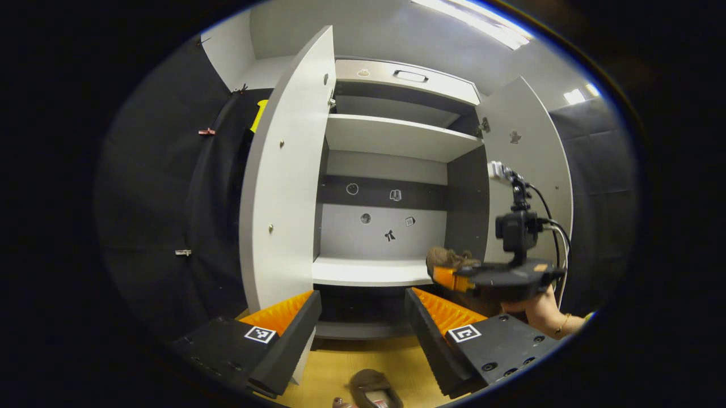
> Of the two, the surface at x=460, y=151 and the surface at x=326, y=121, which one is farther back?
the surface at x=460, y=151
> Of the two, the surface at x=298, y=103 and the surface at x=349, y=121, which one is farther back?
the surface at x=349, y=121
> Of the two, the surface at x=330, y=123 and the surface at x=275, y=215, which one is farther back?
the surface at x=330, y=123
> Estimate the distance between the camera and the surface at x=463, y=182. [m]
0.579 m
